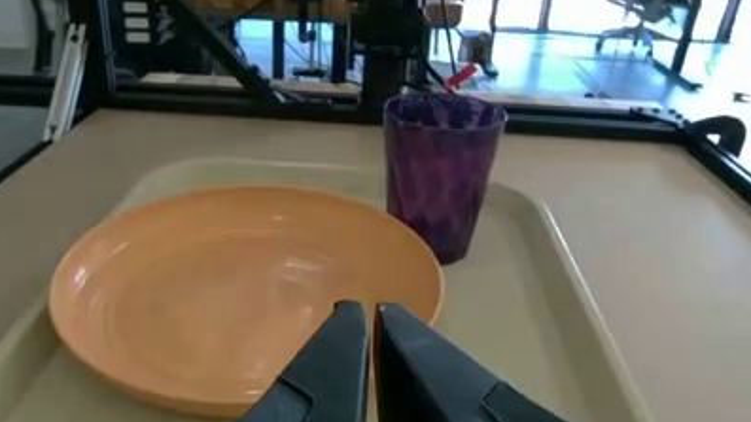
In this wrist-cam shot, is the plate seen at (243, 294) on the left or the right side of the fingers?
Looks like left.
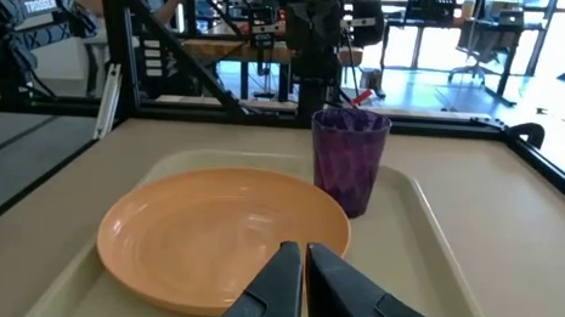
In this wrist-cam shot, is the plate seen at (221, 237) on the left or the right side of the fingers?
Looks like left.
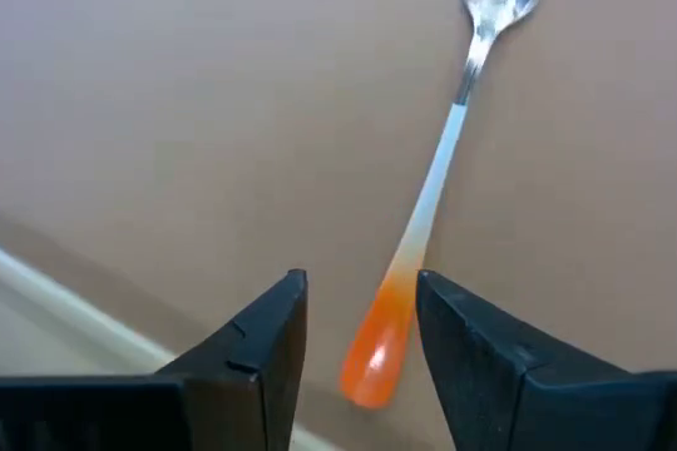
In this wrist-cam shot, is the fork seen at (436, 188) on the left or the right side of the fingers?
Looks like right.
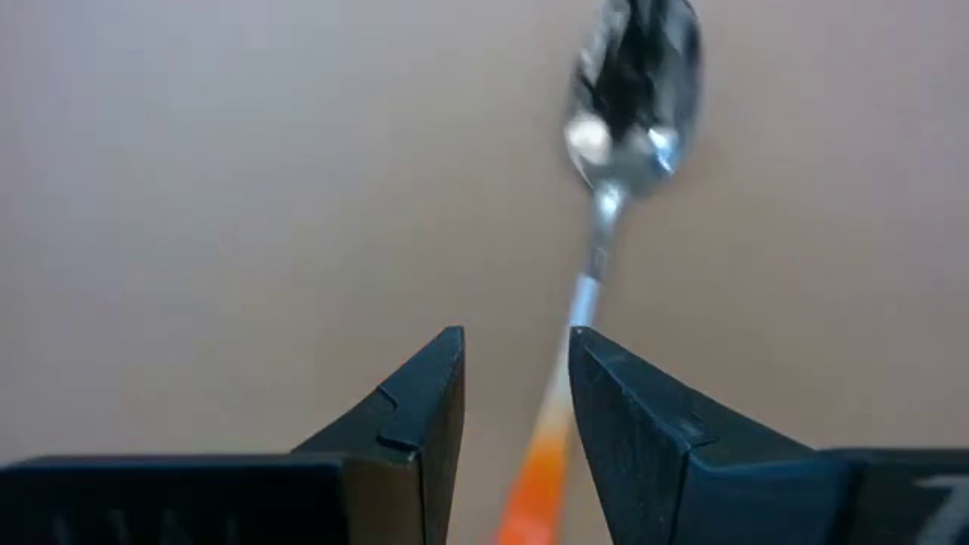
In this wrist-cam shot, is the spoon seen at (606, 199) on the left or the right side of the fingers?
Looks like right.
